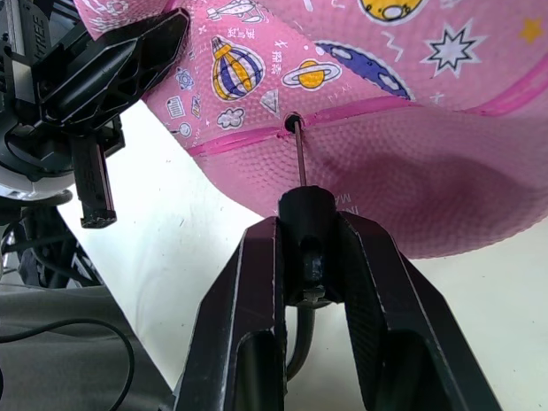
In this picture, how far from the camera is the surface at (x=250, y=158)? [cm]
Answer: ~14.4 centimeters
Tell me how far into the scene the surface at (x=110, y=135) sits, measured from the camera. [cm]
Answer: ~19.9 centimeters
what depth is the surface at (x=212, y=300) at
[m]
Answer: ~0.067 meters
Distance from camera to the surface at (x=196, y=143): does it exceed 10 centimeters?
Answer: yes
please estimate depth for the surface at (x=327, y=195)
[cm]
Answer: ~9.8 centimeters
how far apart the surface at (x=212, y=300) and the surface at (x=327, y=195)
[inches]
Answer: ~1.8 inches
